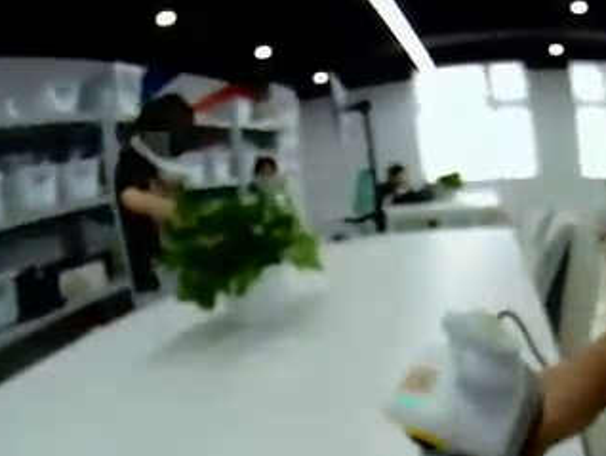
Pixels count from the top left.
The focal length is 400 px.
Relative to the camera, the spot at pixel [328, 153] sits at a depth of 534.7 centimetres.
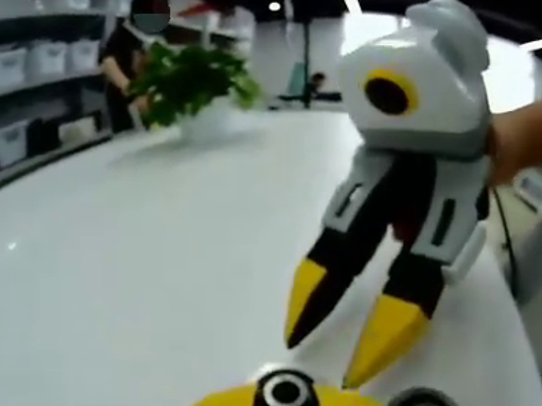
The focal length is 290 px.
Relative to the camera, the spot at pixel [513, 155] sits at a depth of 15.8 centimetres.
